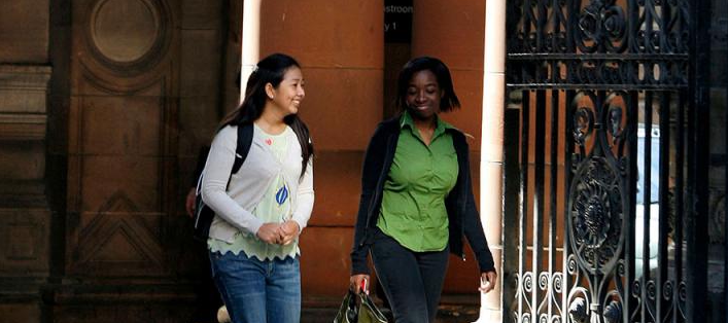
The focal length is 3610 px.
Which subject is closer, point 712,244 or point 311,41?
point 712,244

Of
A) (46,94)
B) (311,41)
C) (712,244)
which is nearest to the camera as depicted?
(712,244)

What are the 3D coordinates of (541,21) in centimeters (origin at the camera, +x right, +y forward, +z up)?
(83, 1699, 66)

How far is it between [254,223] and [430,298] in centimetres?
157

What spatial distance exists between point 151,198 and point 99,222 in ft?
1.55

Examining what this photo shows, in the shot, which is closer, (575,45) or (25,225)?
(575,45)

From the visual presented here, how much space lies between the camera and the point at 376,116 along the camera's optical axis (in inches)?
900

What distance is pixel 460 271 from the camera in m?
24.7

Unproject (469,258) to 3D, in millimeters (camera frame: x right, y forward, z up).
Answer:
(717, 24630, -664)

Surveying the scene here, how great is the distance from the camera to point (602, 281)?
1645cm

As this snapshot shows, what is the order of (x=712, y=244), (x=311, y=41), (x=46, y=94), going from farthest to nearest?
(x=46, y=94) > (x=311, y=41) > (x=712, y=244)

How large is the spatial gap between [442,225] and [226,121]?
1356 mm

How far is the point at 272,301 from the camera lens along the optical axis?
16.4m

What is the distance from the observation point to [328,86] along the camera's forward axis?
22631 mm

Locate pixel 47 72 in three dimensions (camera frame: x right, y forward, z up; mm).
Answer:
(-2535, 28935, 714)

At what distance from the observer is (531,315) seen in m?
17.4

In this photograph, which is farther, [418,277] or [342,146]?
[342,146]

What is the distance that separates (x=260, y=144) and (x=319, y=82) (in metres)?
6.25

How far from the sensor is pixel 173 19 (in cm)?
2938

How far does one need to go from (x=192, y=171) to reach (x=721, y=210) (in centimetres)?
1402

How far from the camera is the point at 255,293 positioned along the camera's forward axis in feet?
53.1

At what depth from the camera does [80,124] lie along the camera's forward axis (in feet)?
95.8

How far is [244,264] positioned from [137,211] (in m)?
13.2
